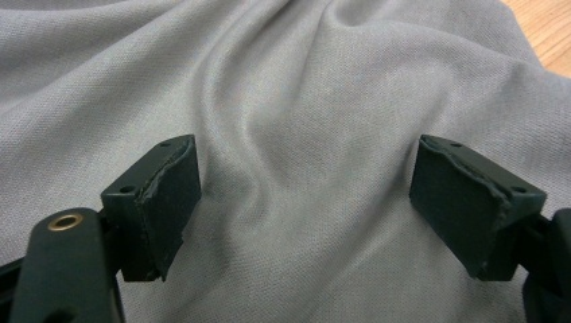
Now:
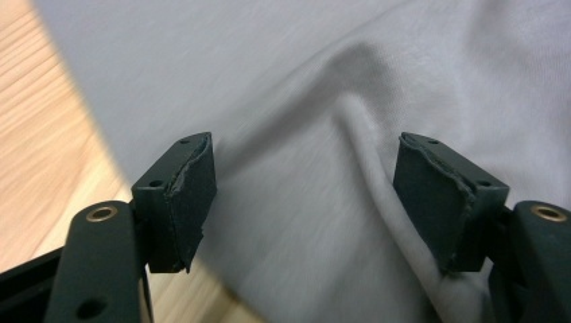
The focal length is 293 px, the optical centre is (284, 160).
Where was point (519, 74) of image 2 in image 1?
out of view
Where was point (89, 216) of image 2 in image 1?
on the gripper
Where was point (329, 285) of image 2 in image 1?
[430, 109]
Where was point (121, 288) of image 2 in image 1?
on the gripper
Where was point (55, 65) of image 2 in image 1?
out of view
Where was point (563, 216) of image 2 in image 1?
out of view
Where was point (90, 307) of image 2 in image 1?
on the gripper
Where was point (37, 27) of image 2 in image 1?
out of view
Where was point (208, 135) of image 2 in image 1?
on the gripper
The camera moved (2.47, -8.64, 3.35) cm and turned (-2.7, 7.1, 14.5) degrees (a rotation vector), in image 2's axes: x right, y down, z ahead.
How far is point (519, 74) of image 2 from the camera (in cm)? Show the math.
Match in image 1: out of view, so can't triangulate
Depth by eye ~ 12.5 cm
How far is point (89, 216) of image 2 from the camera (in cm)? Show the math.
Match in image 1: it moves with the camera, so can't triangulate
Depth by eye ~ 6.7 cm
